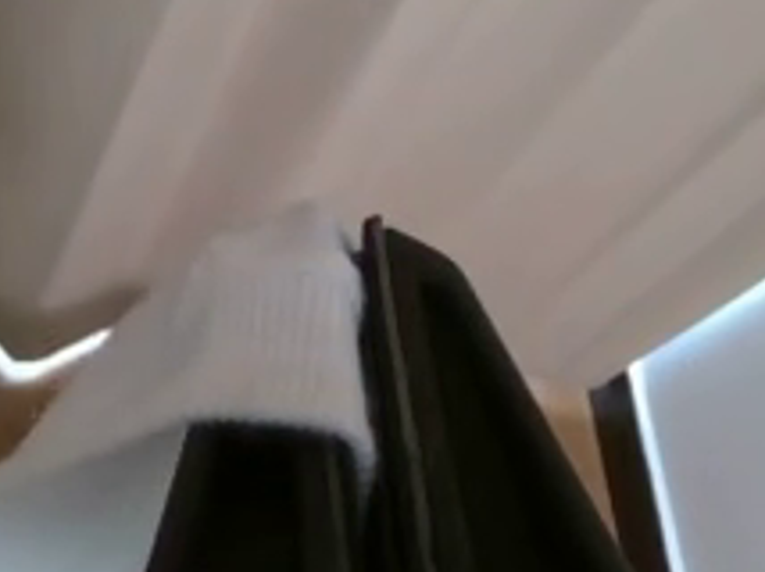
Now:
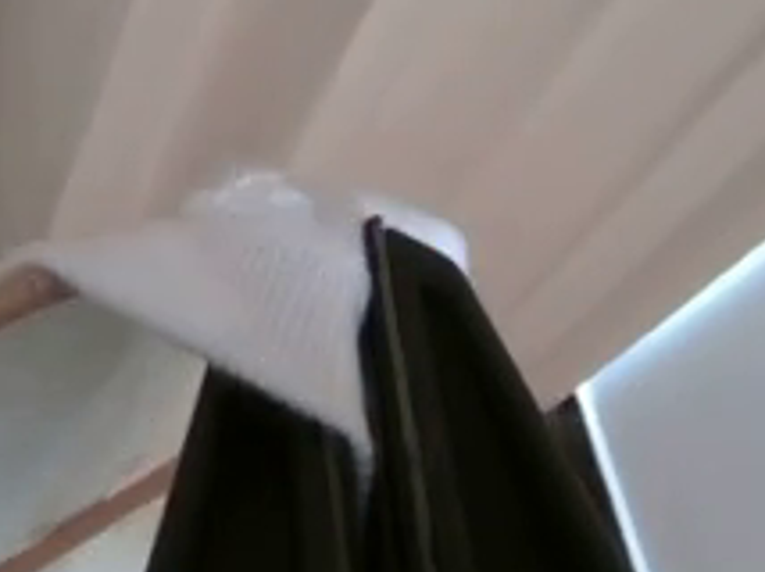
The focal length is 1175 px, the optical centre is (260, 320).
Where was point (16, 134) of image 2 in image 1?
[78, 68]
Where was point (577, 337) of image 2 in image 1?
[627, 320]
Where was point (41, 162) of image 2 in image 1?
[100, 98]
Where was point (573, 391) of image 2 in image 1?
[624, 369]
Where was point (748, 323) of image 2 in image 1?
out of view
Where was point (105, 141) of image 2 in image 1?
[164, 82]
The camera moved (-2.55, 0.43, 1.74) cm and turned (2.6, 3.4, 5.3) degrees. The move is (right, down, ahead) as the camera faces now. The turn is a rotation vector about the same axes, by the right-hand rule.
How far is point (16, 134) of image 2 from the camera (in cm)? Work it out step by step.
Match in image 1: (78, 68)
Lens distortion: small
With the camera's turn undone = (78, 68) rotated by (-2.6, -3.4, -5.3) degrees = (-12, 142)
Disparity in x = -12 - 16 = -28 px
Pixels from centre = -12 - 260 = -272 px
Depth = (focal length * move right - pixels from centre * move ahead) / disparity = (1175 * (-2.55) - (-272) * 1.74) / (-28) = (-2996.25 - (-473.28)) / (-28) = -2522.97 / (-28) = 90.1 cm
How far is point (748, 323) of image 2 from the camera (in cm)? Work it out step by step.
Match in image 1: out of view, so can't triangulate
Depth by eye ~ 130.4 cm
